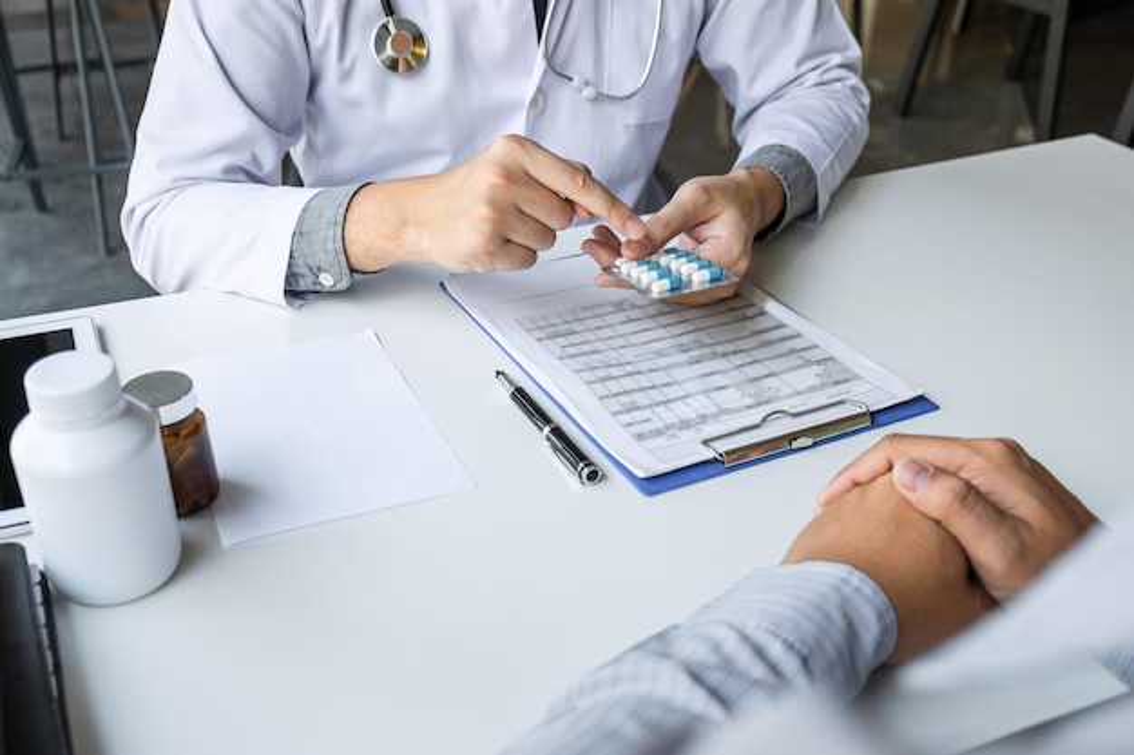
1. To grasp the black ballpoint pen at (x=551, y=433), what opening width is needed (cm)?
1.2 centimetres
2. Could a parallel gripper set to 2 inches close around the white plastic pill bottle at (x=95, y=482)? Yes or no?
no
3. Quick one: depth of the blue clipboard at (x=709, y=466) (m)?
1.035 metres
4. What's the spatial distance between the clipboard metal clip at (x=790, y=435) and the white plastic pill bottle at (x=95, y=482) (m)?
0.418 metres
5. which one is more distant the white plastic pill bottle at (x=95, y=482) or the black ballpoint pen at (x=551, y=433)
the black ballpoint pen
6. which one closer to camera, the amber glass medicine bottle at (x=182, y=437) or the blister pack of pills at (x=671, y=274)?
the amber glass medicine bottle
